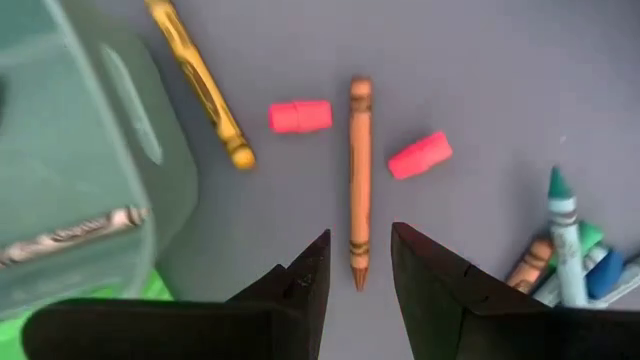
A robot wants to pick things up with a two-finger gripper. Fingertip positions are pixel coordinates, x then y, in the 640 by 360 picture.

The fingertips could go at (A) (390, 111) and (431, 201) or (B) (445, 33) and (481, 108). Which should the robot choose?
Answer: A

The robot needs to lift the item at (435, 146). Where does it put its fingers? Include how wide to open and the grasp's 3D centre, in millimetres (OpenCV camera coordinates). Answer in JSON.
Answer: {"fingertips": [[396, 122], [435, 188]], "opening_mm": 33, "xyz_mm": [39, -11, 136]}

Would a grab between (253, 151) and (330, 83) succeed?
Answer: No

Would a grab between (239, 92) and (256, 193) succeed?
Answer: No

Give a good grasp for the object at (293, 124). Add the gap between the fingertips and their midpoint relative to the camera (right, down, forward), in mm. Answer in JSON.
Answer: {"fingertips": [[299, 73], [301, 158]], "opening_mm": 34, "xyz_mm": [-9, -27, 132]}

